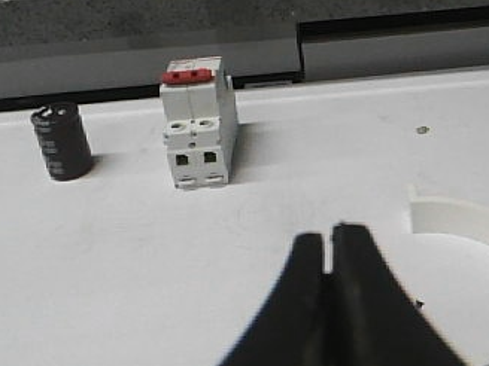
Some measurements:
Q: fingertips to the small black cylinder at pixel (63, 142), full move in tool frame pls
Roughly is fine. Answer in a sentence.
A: The TCP reaches the small black cylinder at pixel (63, 142) after a tool-frame translation of 18 centimeters to the left, 13 centimeters down and 34 centimeters forward.
